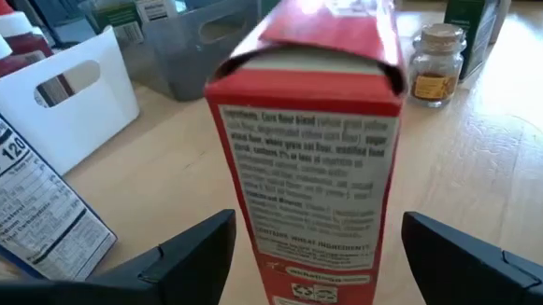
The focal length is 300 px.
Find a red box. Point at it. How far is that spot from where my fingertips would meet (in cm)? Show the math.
Where the fingertips would meet: pixel (317, 223), depth: about 11.0 cm
Red box: pixel (307, 88), depth: about 5.4 cm
Ahead = object depth - fingertip depth = 5.4 - 11.0 = -5.6 cm
Right of the fingertips: about -0.7 cm
Down from the fingertips: about -3.4 cm
Distance = sqrt(ahead^2 + right^2 + down^2) = sqrt((-5.6)^2 + (-0.7)^2 + (-3.4)^2) = 6.6 cm
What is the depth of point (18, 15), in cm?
25.0
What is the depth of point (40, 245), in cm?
13.7
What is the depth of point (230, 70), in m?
0.061
